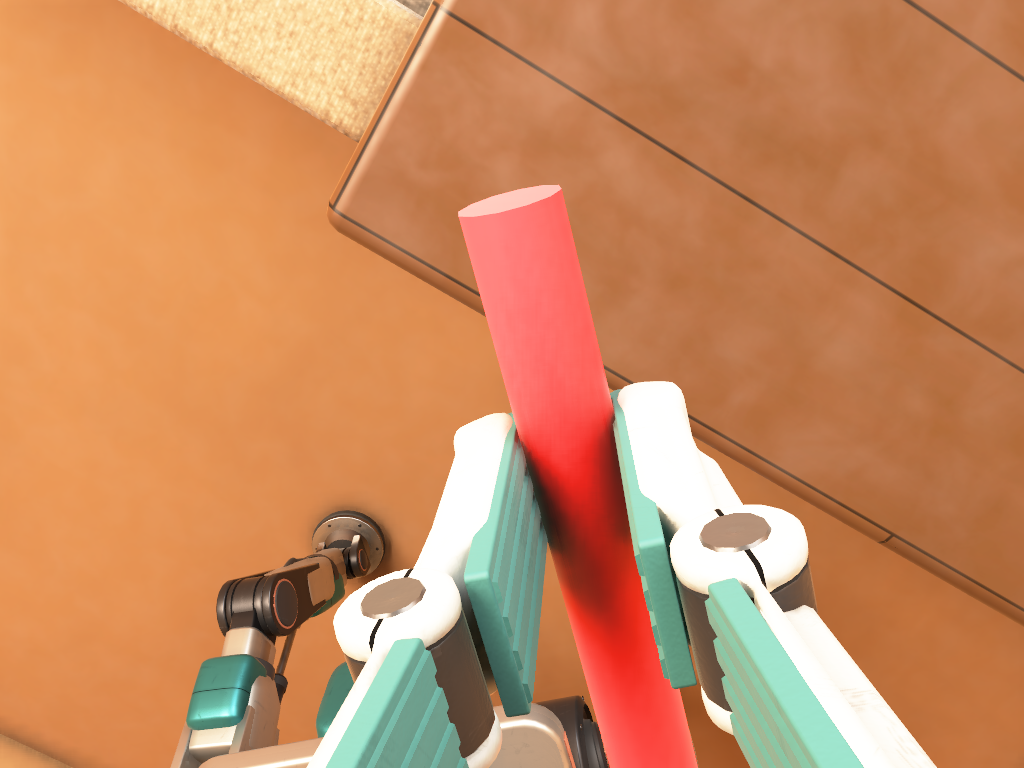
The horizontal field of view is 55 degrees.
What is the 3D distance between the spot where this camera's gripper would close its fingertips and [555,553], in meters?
0.015

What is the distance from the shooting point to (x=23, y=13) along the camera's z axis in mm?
1086

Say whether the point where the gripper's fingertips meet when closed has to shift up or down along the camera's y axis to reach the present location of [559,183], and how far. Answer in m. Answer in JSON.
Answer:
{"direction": "up", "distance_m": 0.145}

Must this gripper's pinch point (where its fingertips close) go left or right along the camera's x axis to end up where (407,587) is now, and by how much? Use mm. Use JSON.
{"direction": "left", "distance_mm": 26}

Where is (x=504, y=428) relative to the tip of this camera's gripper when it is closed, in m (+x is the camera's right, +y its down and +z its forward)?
(-0.013, -0.012, 0.005)

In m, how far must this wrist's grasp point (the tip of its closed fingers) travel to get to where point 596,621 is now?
0.026

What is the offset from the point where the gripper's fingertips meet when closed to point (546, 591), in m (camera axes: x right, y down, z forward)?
(0.035, 0.261, 1.152)

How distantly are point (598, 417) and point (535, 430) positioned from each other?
0.036 feet

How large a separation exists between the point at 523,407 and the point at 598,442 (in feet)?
0.047

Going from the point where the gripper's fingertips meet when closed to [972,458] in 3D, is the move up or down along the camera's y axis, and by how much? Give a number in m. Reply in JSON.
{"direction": "down", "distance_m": 0.030}

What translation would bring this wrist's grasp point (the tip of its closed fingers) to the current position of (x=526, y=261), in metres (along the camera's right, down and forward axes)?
(-0.010, -0.040, -0.014)

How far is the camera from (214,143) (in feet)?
3.698

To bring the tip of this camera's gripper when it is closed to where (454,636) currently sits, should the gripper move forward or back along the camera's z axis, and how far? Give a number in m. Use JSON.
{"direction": "back", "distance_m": 0.045}

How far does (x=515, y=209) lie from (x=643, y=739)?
4.17 inches

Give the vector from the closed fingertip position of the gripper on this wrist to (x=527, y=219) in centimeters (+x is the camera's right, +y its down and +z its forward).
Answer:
(-0.9, -4.6, -1.7)

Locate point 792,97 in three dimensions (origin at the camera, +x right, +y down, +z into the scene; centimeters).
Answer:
(16.7, -17.1, 58.3)

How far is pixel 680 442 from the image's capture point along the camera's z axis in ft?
0.505

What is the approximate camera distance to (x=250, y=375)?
1230mm

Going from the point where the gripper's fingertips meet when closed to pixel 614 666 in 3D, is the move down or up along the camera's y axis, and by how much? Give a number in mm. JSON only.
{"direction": "down", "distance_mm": 33}

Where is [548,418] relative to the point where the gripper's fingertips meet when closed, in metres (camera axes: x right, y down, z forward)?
(-0.006, -0.014, -0.005)
